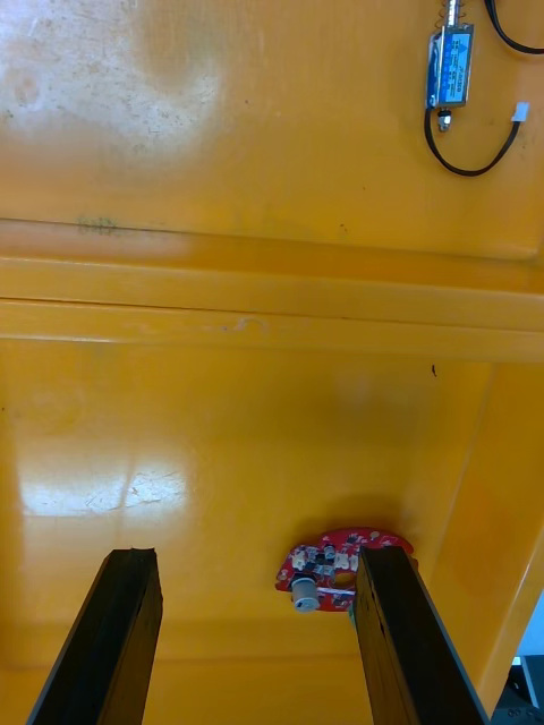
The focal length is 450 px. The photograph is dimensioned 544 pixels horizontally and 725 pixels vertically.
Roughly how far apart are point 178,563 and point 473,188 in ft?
0.931

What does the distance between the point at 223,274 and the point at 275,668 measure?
0.321 metres

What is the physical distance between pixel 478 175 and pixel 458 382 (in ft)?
0.376

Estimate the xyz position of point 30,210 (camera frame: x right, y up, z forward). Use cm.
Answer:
(-10.8, 6.6, 20.7)

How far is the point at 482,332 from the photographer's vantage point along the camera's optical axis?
7.01 inches

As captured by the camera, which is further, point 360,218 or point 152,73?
point 360,218

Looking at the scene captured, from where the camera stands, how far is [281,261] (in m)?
0.186

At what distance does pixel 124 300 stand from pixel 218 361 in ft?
0.293

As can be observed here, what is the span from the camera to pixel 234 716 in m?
0.313

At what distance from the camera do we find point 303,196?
0.216 metres

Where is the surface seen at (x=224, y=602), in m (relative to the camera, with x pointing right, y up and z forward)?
(-0.025, -0.176, 0.310)

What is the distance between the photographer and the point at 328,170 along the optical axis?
213 mm

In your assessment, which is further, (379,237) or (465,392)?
(465,392)

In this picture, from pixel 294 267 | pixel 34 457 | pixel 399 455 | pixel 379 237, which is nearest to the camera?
pixel 294 267

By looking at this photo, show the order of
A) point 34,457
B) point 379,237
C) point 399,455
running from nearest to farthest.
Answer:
point 379,237, point 34,457, point 399,455

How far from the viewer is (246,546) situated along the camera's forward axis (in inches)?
11.52

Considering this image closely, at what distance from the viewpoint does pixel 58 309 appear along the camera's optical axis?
0.159 m

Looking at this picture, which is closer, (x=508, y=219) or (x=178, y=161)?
(x=178, y=161)

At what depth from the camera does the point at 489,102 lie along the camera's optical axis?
0.681 feet

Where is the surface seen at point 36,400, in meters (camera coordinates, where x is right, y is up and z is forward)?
(-0.123, -0.027, 0.242)

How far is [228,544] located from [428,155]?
255 millimetres

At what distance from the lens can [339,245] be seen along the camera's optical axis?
8.89 inches

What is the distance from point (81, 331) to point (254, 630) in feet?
0.893
